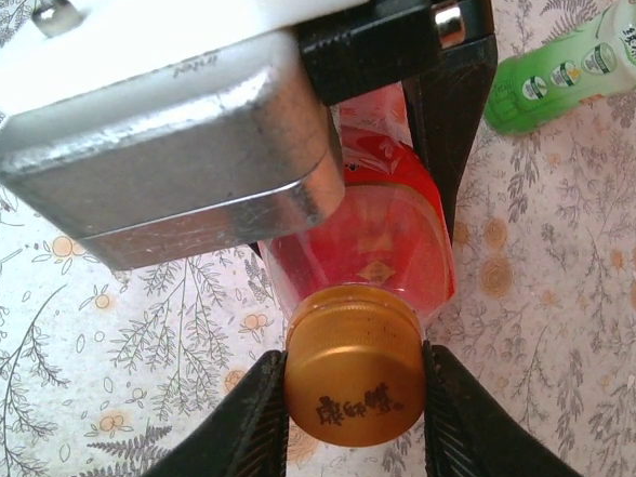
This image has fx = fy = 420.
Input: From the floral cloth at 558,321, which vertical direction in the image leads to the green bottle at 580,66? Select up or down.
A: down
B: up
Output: B
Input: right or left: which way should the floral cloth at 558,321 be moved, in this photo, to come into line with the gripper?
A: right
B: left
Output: B
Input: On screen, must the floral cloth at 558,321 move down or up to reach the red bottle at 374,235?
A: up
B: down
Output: A
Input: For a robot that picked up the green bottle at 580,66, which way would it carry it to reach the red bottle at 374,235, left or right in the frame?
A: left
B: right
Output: A
